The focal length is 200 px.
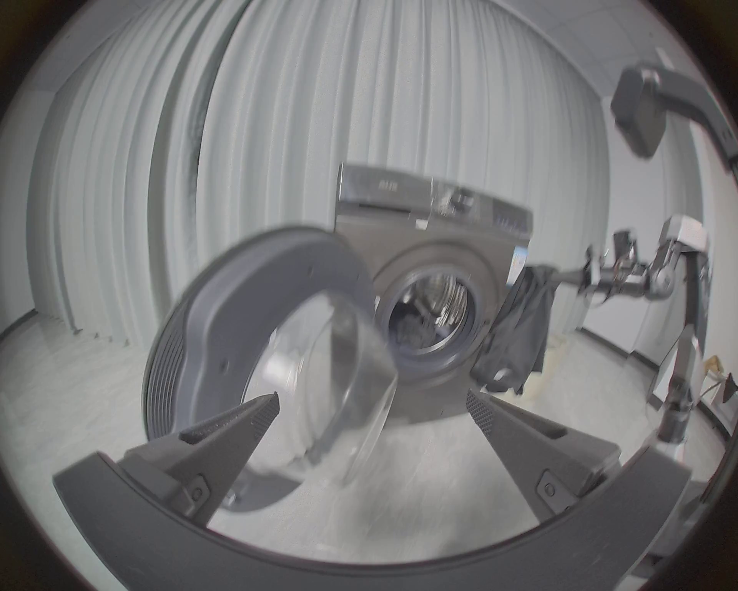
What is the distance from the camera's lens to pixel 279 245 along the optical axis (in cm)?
16.7

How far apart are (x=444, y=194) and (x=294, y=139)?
2.432 feet

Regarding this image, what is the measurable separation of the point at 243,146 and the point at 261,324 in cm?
97.7

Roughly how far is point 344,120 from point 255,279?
99.1 cm

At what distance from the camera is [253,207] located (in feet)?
2.54

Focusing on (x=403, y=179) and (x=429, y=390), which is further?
(x=429, y=390)

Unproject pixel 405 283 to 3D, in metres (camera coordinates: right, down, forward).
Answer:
(0.095, -0.032, 0.495)

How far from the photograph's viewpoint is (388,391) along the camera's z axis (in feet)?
1.19

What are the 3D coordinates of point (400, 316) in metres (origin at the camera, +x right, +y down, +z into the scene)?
(0.137, 0.087, 0.824)

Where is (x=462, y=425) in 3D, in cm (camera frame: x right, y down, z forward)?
(40.6, 55.5, 71.2)

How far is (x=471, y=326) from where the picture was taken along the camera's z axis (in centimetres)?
59.3

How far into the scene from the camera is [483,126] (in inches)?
33.90

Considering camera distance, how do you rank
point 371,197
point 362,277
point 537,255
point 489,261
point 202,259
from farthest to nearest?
point 537,255, point 202,259, point 489,261, point 371,197, point 362,277

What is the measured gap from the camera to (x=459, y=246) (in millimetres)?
481

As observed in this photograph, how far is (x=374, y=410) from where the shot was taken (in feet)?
1.18

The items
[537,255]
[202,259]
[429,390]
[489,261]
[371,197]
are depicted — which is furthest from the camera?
[537,255]

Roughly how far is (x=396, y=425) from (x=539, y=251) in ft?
4.83

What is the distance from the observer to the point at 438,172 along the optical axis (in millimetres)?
907

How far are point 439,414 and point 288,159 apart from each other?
4.102 feet

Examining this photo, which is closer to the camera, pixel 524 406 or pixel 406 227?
pixel 406 227

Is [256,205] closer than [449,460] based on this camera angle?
No

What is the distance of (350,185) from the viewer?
0.39 m

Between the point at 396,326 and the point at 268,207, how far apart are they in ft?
2.48
